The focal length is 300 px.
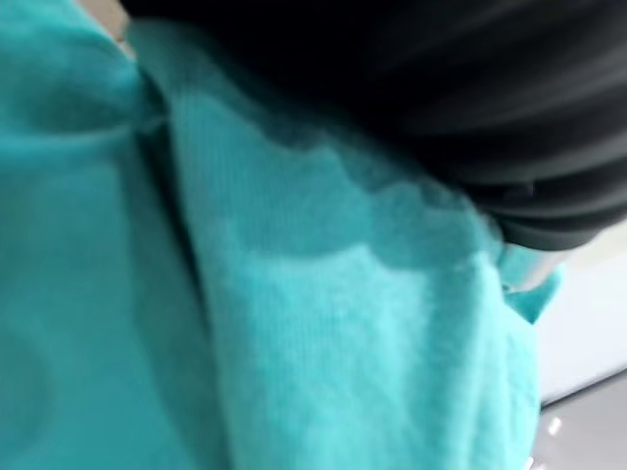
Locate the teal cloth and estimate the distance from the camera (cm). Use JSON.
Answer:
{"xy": [294, 324], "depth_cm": 5.9}

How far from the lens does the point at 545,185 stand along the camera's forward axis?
0.071 m

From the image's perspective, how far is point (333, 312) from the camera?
0.062 metres

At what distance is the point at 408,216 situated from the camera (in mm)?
73

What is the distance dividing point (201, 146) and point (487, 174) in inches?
2.53

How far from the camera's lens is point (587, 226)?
8.0cm

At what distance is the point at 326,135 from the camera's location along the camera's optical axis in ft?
0.217

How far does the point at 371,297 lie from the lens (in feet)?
0.219

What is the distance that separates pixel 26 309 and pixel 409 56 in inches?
3.37

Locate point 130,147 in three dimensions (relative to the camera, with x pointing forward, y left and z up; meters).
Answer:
(0.061, 0.039, 0.020)

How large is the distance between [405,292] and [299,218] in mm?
32

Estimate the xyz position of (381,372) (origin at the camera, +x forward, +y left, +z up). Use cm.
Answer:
(6.6, -1.3, -2.8)

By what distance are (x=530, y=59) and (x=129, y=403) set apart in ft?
0.306

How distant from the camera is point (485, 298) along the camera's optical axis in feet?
0.241

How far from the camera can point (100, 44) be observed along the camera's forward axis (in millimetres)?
62
